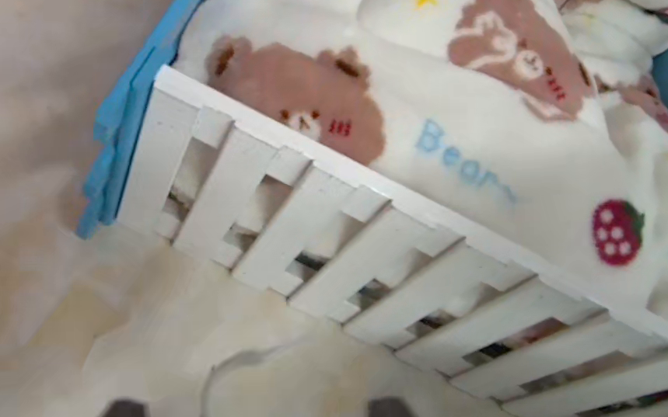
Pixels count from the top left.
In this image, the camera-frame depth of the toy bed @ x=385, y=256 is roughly 22.6cm.
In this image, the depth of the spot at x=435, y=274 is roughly 22.7cm.
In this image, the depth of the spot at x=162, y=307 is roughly 24.4cm.
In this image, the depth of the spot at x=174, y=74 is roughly 18.1cm.
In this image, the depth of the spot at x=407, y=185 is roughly 22.9cm.
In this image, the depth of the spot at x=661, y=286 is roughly 27.4cm.
